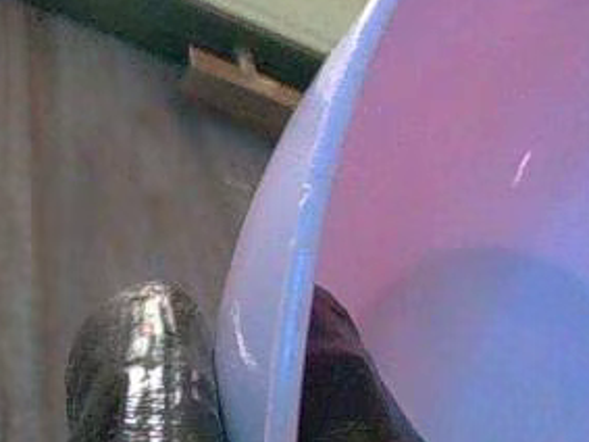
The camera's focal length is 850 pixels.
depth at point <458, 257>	14 centimetres
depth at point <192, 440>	7 centimetres
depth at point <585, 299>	15 centimetres
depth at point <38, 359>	15 centimetres
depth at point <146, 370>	7 centimetres
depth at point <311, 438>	7 centimetres
